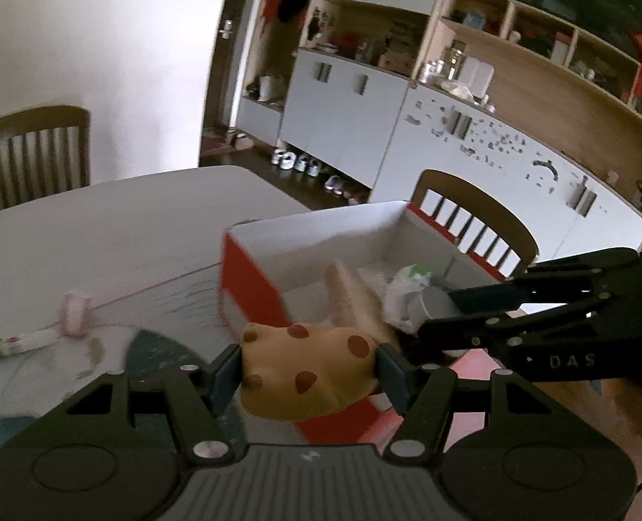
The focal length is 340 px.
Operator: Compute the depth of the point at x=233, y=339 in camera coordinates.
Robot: 33.1cm
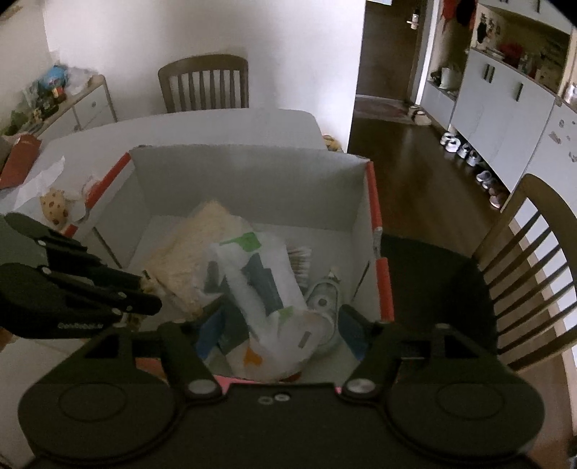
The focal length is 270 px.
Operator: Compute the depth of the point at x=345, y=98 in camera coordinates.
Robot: 115.9cm
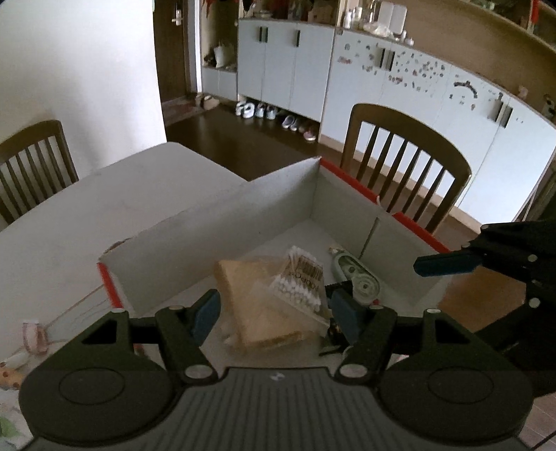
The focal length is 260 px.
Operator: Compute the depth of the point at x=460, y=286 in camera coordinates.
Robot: 123.5cm
